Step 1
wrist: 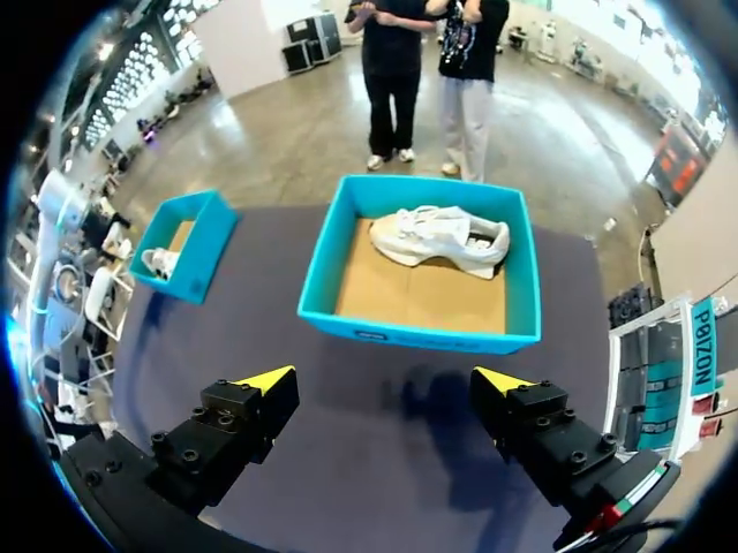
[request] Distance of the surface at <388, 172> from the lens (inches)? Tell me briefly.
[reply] Close to 69.1 inches.
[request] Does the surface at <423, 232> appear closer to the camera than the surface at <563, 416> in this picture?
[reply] No
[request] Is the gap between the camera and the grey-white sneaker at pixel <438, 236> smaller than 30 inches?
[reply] Yes
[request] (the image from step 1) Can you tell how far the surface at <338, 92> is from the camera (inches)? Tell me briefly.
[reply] Close to 104.8 inches.
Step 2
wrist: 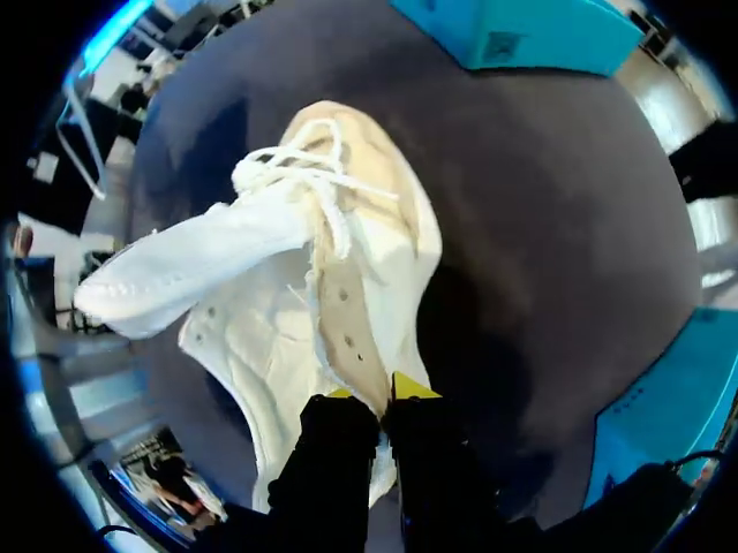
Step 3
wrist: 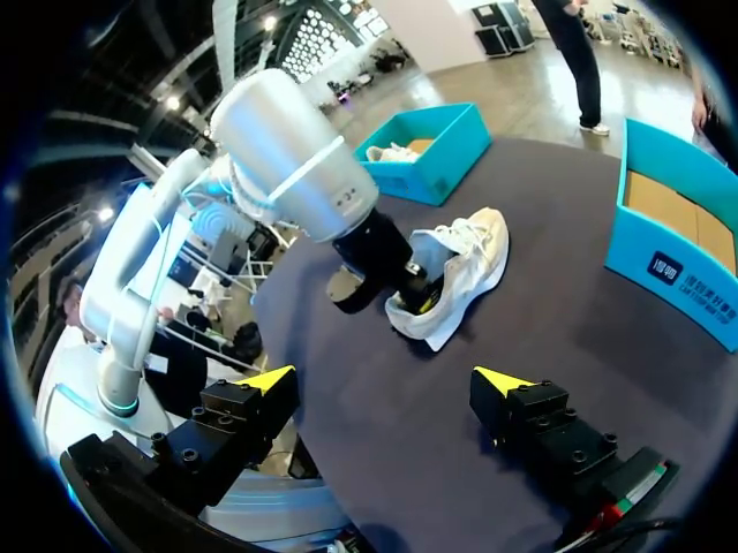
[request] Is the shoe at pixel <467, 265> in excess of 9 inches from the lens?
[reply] Yes
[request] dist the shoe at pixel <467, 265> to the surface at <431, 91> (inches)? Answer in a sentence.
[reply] I get 177.9 inches.
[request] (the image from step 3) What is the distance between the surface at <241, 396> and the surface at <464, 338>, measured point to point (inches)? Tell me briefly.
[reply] About 14.6 inches, straight-line.
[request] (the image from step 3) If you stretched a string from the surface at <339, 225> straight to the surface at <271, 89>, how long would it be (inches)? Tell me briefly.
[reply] Roughly 5.9 inches.
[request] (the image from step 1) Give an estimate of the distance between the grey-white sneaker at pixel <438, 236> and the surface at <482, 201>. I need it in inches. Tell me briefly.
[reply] Straight line: 5.6 inches.
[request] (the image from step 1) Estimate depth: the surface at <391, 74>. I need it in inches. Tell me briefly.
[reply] Depth: 41.6 inches.
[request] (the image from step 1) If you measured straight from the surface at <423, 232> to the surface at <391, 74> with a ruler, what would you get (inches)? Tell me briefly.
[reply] Somewhere around 52.0 inches.
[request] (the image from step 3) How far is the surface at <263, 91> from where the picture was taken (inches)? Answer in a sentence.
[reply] It's 5.4 inches away.
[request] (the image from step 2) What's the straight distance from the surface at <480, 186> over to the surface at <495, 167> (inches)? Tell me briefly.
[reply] About 1.0 inches apart.
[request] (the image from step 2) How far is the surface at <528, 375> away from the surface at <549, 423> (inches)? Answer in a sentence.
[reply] It comes to 2.8 inches.
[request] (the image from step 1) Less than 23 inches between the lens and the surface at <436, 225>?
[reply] Yes
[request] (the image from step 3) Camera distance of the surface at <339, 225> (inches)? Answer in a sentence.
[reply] Its depth is about 8.9 inches.
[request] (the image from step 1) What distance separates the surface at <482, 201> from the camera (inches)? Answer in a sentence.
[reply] Its depth is about 17.9 inches.
